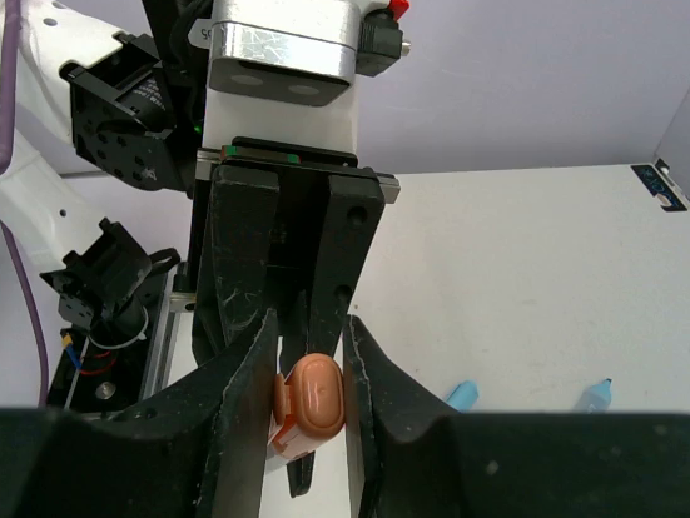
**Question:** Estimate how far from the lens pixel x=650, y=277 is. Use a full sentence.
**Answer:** From the lens, pixel x=650, y=277 is about 61.5cm away.

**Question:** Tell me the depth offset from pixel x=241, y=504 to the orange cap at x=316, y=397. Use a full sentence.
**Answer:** Relative to the camera, the orange cap at x=316, y=397 is deeper than pixel x=241, y=504 by 3.8cm.

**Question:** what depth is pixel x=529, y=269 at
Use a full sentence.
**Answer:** From the lens, pixel x=529, y=269 is about 62.2cm away.

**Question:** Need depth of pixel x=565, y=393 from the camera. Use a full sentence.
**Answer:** Relative to the camera, pixel x=565, y=393 sits at a depth of 50.5cm.

